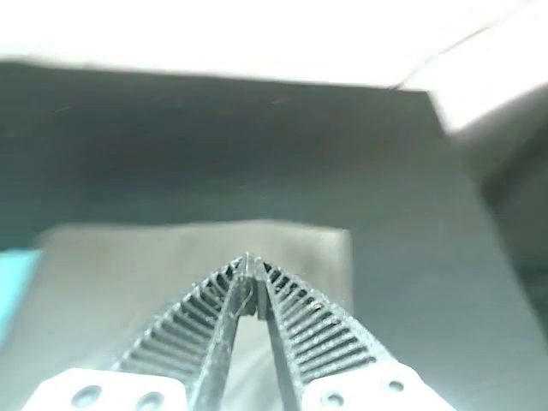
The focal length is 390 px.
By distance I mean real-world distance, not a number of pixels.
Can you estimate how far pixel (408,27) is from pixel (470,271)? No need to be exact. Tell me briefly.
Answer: Looks like 9 inches.
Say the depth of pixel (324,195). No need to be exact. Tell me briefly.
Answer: That's 13 inches.
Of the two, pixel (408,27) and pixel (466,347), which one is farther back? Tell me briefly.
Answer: Pixel (408,27) is the more distant one.
